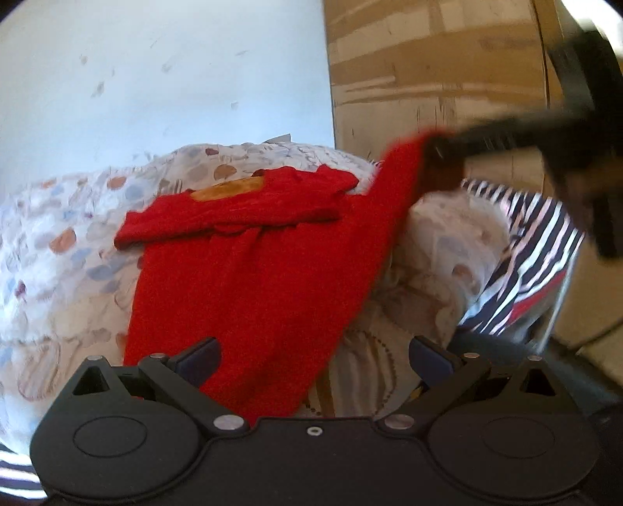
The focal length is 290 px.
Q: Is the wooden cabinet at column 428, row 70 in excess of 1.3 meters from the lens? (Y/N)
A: N
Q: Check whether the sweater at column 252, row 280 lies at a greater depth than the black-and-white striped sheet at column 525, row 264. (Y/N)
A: N
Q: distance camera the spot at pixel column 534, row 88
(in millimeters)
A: 549 millimeters
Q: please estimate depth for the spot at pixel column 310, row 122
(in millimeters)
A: 1631 millimeters
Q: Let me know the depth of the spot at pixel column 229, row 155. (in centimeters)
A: 79.7 centimeters
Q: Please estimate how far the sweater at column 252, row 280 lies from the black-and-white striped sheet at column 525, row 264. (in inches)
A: 16.0 inches
